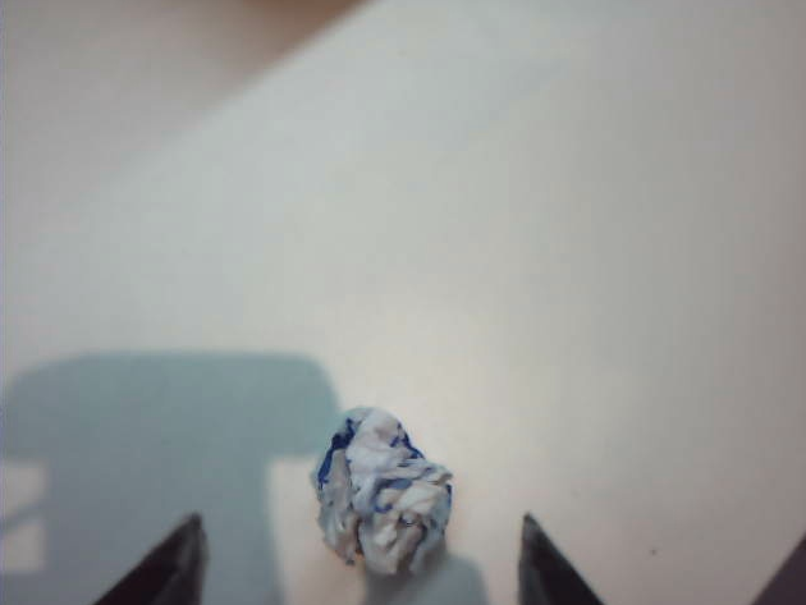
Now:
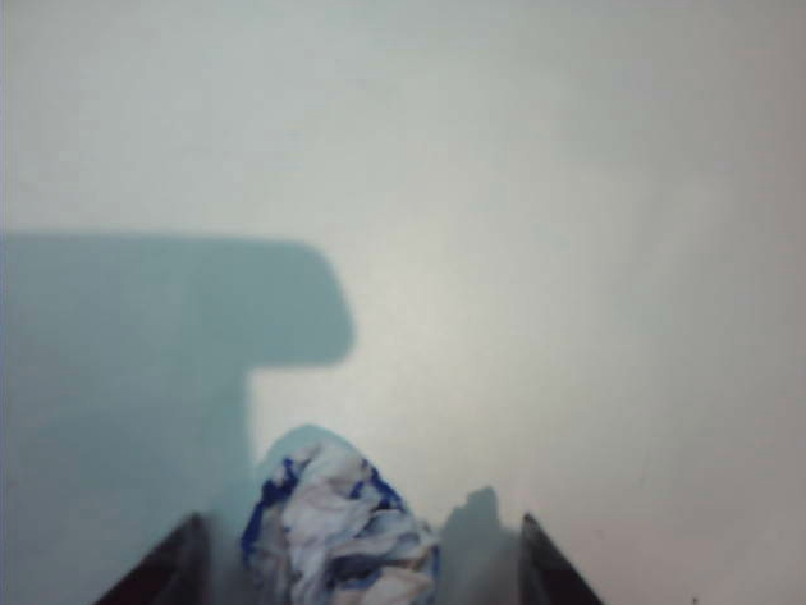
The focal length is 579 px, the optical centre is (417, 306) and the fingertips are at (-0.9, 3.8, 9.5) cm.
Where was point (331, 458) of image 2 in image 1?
[378, 416]
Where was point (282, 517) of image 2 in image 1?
[346, 453]
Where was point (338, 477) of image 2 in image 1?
[382, 429]
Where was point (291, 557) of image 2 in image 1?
[352, 479]
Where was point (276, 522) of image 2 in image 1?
[342, 457]
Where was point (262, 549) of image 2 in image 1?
[333, 477]
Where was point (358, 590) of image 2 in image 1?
[397, 489]
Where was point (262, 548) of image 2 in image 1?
[333, 476]
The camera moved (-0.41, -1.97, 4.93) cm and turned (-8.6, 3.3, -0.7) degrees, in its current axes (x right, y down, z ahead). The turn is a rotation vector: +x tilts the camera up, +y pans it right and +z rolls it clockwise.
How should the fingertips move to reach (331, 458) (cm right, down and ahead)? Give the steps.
In image 1: (378, 416)
Lens distortion: small
Corrected for the turn = (378, 416) rotated by (8.6, -3.3, 0.7) degrees = (344, 327)
Parallax in y = 327 - 458 = -131 px
Pixels from centre = 327 - 306 = 21 px
Depth = (focal length * move down - pixels from centre * move ahead) / parallax = (579 * (-1.97) - 21 * 4.93) / (-131) = (-1140.63 - 103.53) / (-131) = -1244.16 / (-131) = 9.5 cm
Right of the camera = (x - centre x) * depth / focal length = (331 - 417) * 9.5 / 579 = -1.4 cm
Down from the camera = (y - centre y) * depth / focal length = (458 - 306) * 9.5 / 579 = 2.5 cm
Offset = (right, down, depth) - fingertips = (-1.4, 2.5, 9.5) - (-0.9, 3.8, 9.5) = (-0.5, -1.3, 0.0) cm
Between the fingers? maybe
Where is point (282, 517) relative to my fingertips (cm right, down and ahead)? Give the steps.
In image 1: (346, 453)
Lens distortion: small
Corrected for the turn = (346, 453) rotated by (8.6, -3.3, 0.7) degrees = (313, 363)
Parallax in y = 363 - 517 = -154 px
Pixels from centre = 363 - 306 = 57 px
Depth = (focal length * move down - pixels from centre * move ahead) / parallax = (579 * (-1.97) - 57 * 4.93) / (-154) = (-1140.63 - 281.01) / (-154) = -1421.64 / (-154) = 9.2 cm
Right of the camera = (x - centre x) * depth / focal length = (282 - 417) * 9.2 / 579 = -2.1 cm
Down from the camera = (y - centre y) * depth / focal length = (517 - 306) * 9.2 / 579 = 3.4 cm
Offset = (right, down, depth) - fingertips = (-2.1, 3.4, 9.2) - (-0.9, 3.8, 9.5) = (-1.2, -0.4, -0.3) cm
Between the fingers? yes
